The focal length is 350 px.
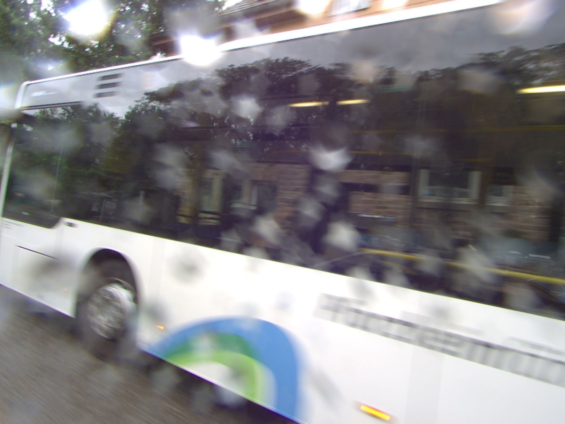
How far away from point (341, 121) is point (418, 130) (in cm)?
85

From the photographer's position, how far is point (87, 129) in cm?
381

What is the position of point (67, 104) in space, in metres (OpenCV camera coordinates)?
(-2.28, -1.10, 3.90)

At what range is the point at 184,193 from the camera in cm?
358

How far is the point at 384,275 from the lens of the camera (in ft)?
8.76

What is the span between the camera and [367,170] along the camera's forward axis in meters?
4.35

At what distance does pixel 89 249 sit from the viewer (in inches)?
135

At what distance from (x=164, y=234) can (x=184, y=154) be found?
0.69m

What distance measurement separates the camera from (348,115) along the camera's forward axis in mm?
2145

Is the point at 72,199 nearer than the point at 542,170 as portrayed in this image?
No

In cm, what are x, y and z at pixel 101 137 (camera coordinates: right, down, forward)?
(-193, -76, 389)

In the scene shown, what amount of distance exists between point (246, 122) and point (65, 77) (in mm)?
2095

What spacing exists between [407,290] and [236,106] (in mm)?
2830

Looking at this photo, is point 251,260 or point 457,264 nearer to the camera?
point 457,264

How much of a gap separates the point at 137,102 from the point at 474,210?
3567 millimetres

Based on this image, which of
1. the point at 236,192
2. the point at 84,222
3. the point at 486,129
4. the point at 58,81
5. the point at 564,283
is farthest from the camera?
the point at 236,192

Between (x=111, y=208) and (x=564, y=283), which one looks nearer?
(x=564, y=283)

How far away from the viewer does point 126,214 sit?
333cm

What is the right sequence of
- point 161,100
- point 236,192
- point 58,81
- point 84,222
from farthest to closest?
point 236,192 > point 58,81 > point 84,222 > point 161,100

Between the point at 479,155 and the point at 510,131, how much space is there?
34.9 inches

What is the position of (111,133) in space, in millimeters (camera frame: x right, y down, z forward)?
(-1882, -831, 3990)

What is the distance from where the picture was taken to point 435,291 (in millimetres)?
3862

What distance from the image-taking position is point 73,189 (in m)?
3.67
